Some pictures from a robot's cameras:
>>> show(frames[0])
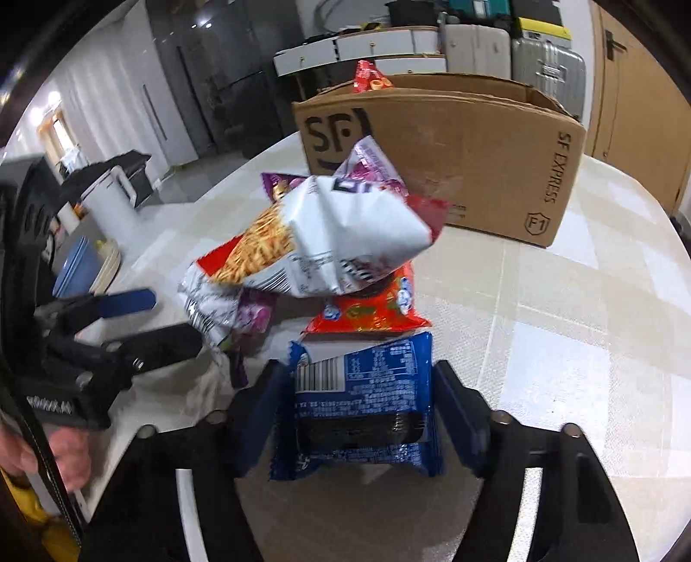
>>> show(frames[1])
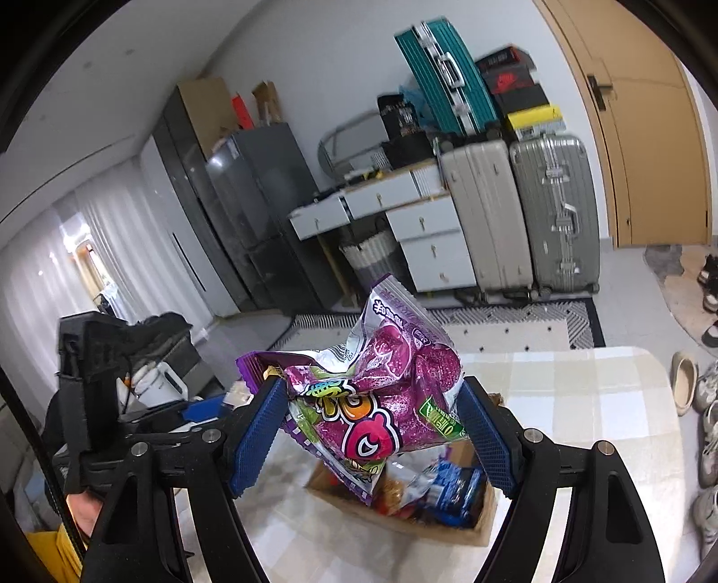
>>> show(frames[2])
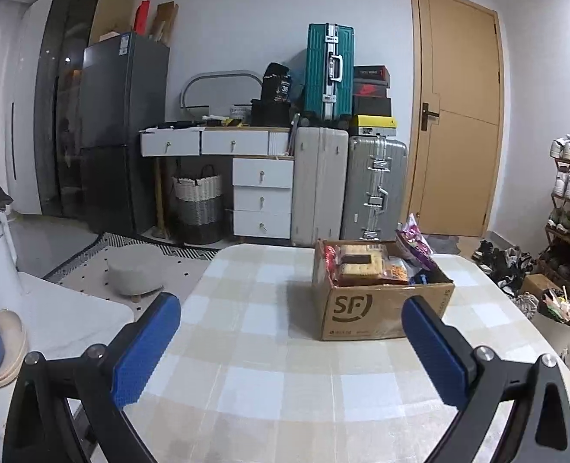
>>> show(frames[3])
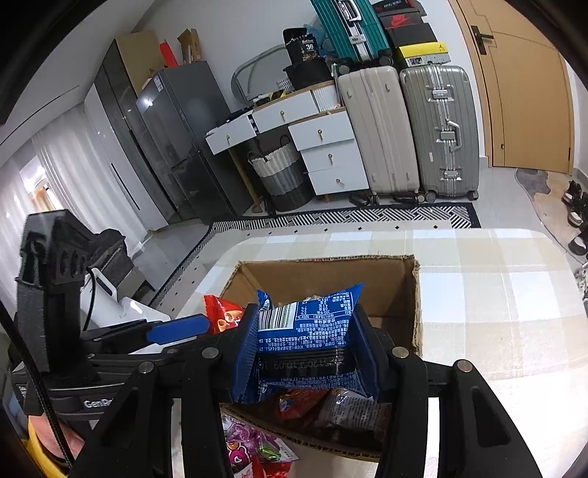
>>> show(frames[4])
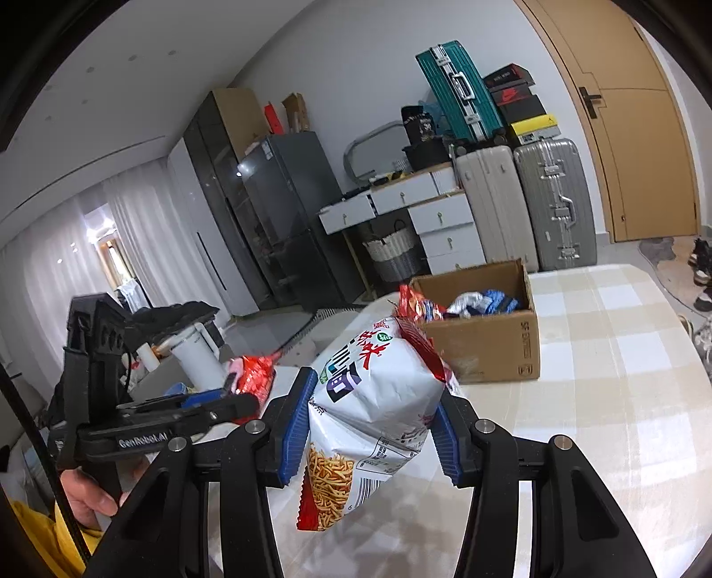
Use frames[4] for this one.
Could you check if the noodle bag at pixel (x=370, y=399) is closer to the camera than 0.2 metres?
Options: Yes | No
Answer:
Yes
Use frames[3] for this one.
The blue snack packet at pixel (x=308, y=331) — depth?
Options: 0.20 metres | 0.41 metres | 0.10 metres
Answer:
0.10 metres
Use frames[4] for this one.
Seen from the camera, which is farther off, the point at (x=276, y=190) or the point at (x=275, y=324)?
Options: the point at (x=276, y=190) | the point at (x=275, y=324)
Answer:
the point at (x=275, y=324)
